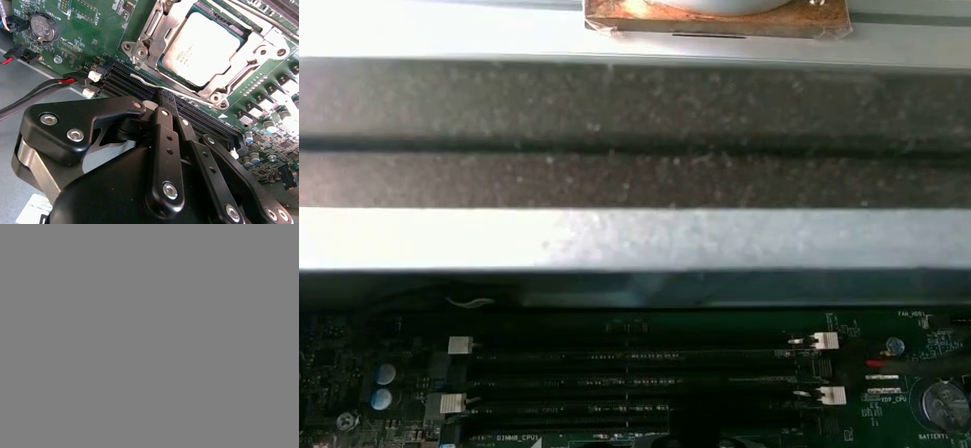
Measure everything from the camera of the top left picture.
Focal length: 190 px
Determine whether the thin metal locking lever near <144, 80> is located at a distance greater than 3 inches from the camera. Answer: yes
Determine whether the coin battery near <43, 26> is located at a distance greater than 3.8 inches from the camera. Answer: yes
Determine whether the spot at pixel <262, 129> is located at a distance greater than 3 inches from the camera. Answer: yes
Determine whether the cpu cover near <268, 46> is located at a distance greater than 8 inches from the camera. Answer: no
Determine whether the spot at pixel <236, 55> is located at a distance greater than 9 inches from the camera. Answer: no
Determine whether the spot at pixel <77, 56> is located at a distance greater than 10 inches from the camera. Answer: no
